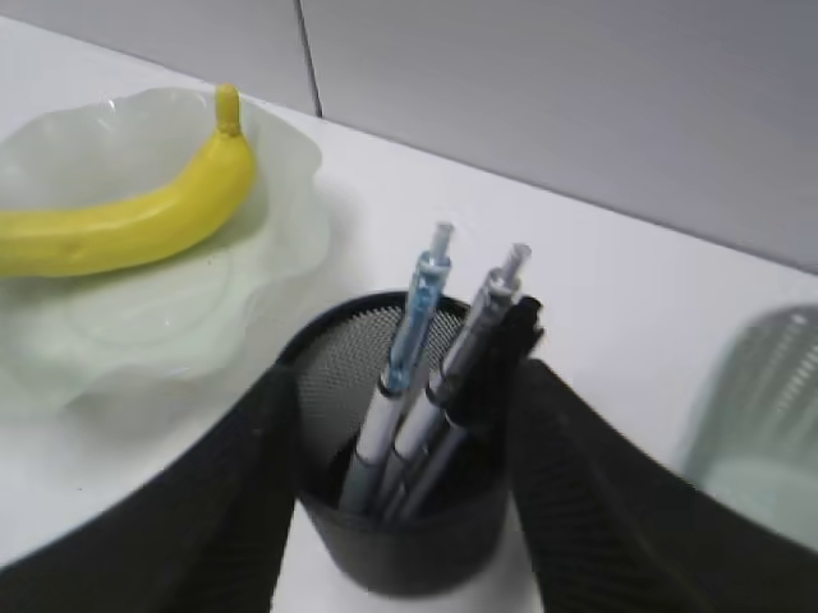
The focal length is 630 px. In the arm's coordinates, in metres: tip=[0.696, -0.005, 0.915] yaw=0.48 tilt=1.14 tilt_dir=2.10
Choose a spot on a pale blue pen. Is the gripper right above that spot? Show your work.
Pale blue pen: at (373, 447)
Where the gripper would land: (432, 536)
Gap right in the picture ≈ -0.016 m
Gap up in the picture ≈ 0.028 m
Picture right, in the arm's axes = (cos(yaw), sin(yaw)) = (cos(0.48), sin(0.48)) = (0.887, 0.462)
Picture up, in the arm's axes = (-sin(yaw), cos(yaw)) = (-0.462, 0.887)
Move = gap right × picture right + gap up × picture up = -0.016 × (0.887, 0.462) + 0.028 × (-0.462, 0.887) = (-0.027, 0.017) m
New position = tip + move = (0.696, -0.005) + (-0.027, 0.017) = (0.669, 0.012) m
Distance to move = √((-0.027)² + 0.017²) = 0.032 m
Lined up (within 0.02 m)? 0.032 ≥ 0.02, so no
